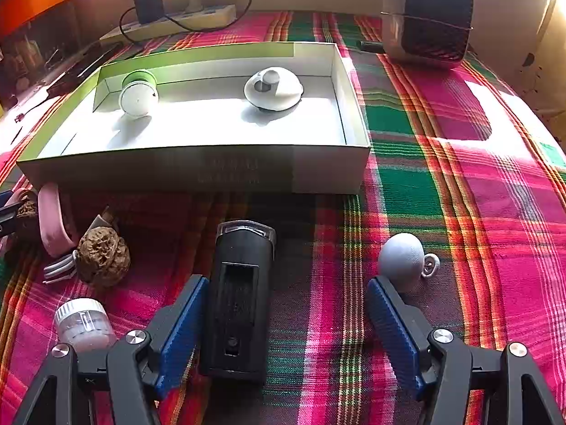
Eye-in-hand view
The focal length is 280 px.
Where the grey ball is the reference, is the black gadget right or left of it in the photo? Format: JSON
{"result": "left"}
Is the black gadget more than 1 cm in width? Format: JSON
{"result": true}
